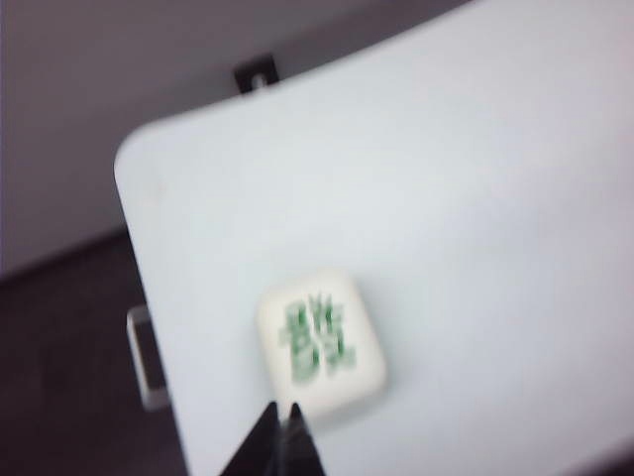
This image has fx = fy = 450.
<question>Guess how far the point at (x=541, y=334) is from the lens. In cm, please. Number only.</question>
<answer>37.6</answer>
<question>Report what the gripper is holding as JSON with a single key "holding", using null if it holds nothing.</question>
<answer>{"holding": null}</answer>
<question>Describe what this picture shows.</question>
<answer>A blurry view from above shows a white tile with a green character on a white surface with rounded corners, with a dark gripper tip at the bottom edge.</answer>
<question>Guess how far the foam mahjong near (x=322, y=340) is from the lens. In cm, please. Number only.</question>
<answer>33.1</answer>
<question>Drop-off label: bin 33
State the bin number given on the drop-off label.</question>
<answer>Bin 33</answer>
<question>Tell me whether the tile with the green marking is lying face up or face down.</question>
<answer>It is lying face up, with its green marking showing.</answer>
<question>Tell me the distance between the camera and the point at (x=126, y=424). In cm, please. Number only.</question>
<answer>106.4</answer>
